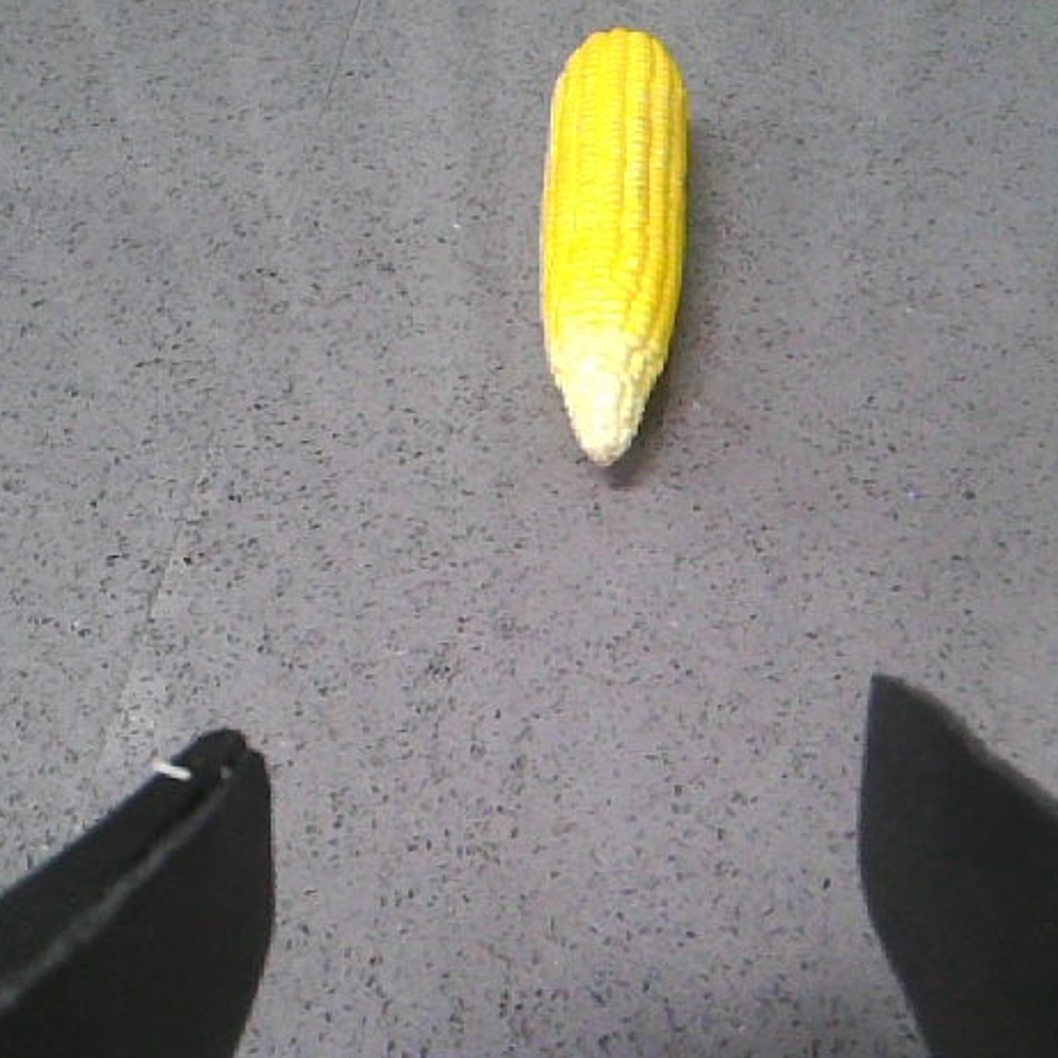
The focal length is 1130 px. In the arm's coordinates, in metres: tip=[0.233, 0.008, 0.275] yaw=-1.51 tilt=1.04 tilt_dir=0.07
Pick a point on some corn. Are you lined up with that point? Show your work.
Corn: at (616, 148)
Where the gripper would land, going straight down: below the image
Offset right in the image ≈ 0.015 m
Offset up in the image ≈ 0.275 m
Image right, in the arm's axes = (cos(yaw), sin(yaw)) = (cos(-1.51), sin(-1.51)) = (0.061, -0.998)
Image up, in the arm's axes = (-sin(yaw), cos(yaw)) = (0.998, 0.061)
Move = offset right × image right + offset up × image up = 0.015 × (0.061, -0.998) + 0.275 × (0.998, 0.061) = (0.275, 0.002) m
Target = tip + move = (0.233, 0.008) + (0.275, 0.002) = (0.508, 0.010) m
Distance to move = √(0.275² + 0.002²) = 0.275 m
Lined up (within 0.02 m)? 0.275 ≥ 0.02, so no
